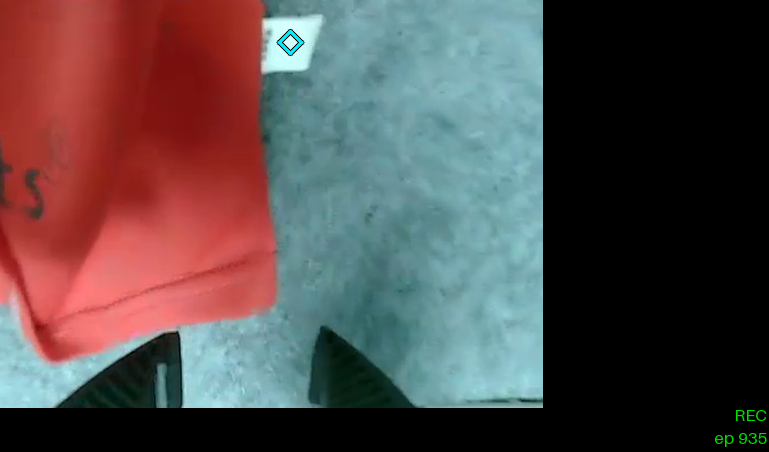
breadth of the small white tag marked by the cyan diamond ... 1.3 centimetres
